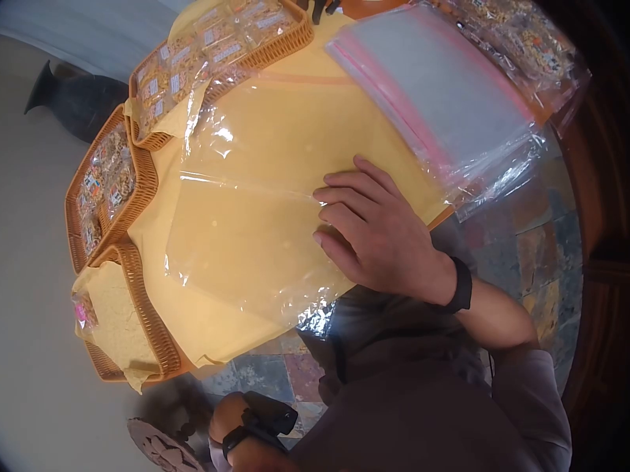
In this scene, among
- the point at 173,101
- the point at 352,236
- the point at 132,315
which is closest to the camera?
the point at 352,236

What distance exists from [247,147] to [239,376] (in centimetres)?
120.0

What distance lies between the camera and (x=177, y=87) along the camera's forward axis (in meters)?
0.276

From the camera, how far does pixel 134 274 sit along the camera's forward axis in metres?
0.315

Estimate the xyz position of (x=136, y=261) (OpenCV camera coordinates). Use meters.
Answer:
(-0.301, 0.046, 0.328)

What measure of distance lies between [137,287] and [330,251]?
314mm

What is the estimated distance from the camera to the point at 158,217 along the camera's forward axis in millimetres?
318

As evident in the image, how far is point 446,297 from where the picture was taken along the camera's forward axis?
220 millimetres

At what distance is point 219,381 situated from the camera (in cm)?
109.9

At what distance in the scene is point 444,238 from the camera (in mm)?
482

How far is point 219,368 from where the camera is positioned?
3.584 feet

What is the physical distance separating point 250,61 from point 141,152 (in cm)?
23.9

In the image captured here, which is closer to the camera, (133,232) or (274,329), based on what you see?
(274,329)

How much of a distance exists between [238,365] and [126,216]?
105.4 centimetres

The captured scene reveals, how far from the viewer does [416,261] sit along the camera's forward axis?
213mm

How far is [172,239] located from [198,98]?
207mm

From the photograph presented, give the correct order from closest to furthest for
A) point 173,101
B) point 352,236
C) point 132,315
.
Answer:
point 352,236, point 173,101, point 132,315

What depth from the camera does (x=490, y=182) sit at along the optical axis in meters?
0.227

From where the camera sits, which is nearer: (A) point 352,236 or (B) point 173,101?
(A) point 352,236

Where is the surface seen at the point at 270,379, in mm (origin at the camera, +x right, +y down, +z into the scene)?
(-206, 715, 1037)

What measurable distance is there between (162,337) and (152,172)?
0.275 meters

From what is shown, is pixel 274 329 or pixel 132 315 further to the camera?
pixel 132 315

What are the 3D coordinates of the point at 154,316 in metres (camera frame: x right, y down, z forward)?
(-0.254, 0.134, 0.312)
